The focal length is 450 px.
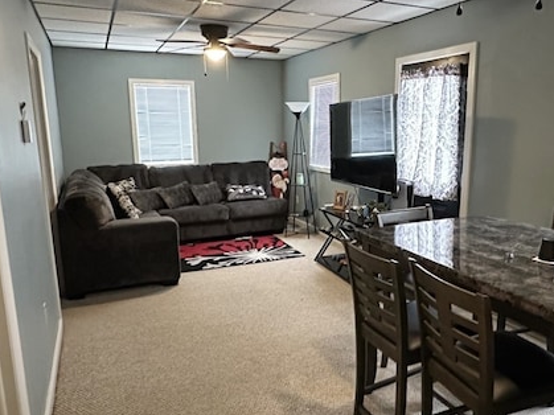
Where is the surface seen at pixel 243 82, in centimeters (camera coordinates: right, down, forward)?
(-48, -191, 705)

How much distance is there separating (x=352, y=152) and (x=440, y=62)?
1.26 m

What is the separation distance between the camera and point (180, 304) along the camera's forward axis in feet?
12.7

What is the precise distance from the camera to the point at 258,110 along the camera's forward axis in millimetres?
7167

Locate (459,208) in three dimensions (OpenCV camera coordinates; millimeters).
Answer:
(1586, 5, 3772)

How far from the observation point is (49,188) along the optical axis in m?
4.17

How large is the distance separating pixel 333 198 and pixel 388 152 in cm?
188

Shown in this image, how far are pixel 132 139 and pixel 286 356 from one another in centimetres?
465

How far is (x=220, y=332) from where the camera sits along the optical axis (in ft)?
10.9

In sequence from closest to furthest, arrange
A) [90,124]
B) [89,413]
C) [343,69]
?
[89,413] < [343,69] < [90,124]

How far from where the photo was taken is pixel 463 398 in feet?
4.96

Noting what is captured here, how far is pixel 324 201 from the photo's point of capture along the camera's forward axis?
6.18 metres

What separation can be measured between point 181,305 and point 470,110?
9.44 feet

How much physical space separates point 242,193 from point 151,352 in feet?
11.1

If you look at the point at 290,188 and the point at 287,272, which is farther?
the point at 290,188

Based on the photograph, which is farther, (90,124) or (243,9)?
(90,124)

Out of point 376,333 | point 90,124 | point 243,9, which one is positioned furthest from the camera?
point 90,124

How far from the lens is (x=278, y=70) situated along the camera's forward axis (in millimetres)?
7182

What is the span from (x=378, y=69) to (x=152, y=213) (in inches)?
122

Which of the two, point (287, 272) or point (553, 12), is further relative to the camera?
point (287, 272)

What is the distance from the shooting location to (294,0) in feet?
12.3

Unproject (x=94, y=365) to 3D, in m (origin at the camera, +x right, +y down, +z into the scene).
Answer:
(-1.12, 0.98, 2.97)

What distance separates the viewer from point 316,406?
2379 mm
